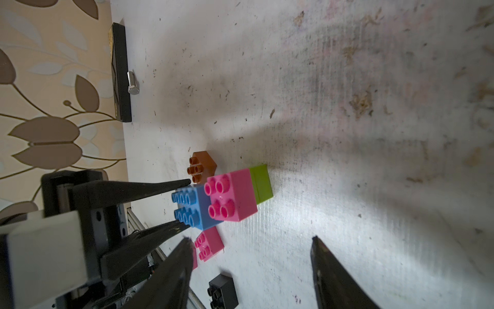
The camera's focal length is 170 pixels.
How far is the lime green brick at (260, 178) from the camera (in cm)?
14.6
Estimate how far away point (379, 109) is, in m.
0.104
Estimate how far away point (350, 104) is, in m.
0.114
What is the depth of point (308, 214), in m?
0.142
